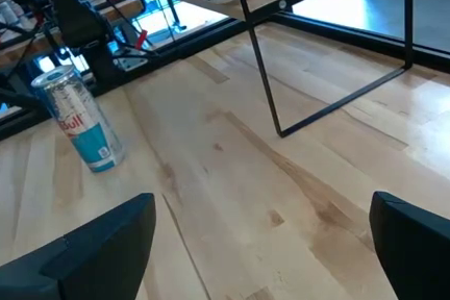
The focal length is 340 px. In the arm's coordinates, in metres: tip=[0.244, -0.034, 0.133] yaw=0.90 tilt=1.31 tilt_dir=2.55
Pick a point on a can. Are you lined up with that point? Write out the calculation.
Can: pixel (64, 93)
Where the gripper would land if lowered straight down: below the picture
Error right in the picture ≈ -0.223 m
Error up in the picture ≈ 0.275 m
Picture right, in the arm's axes = (cos(yaw), sin(yaw)) = (cos(0.90), sin(0.90)) = (0.622, 0.783)
Picture up, in the arm's axes = (-sin(yaw), cos(yaw)) = (-0.783, 0.622)
Move = error right × picture right + error up × picture up = -0.223 × (0.622, 0.783) + 0.275 × (-0.783, 0.622) = (-0.354, -0.004) m
New position = tip + move = (0.244, -0.034) + (-0.354, -0.004) = (-0.110, -0.038) m
Distance to move = √((-0.354)² + (-0.004)²) = 0.354 m
Lined up (within 0.02 m)? 0.354 ≥ 0.02, so no
